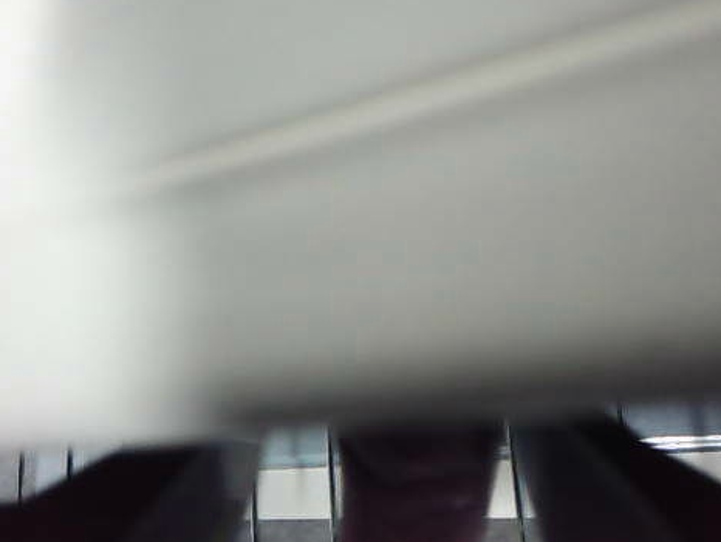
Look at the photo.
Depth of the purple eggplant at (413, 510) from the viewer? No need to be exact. 0.09 meters
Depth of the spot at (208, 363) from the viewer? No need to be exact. 0.07 meters
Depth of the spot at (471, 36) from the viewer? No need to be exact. 0.06 meters
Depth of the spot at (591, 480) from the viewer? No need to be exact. 0.10 meters
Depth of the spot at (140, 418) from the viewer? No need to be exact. 0.07 meters
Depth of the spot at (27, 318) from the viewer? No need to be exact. 0.07 meters
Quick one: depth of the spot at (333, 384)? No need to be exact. 0.06 meters
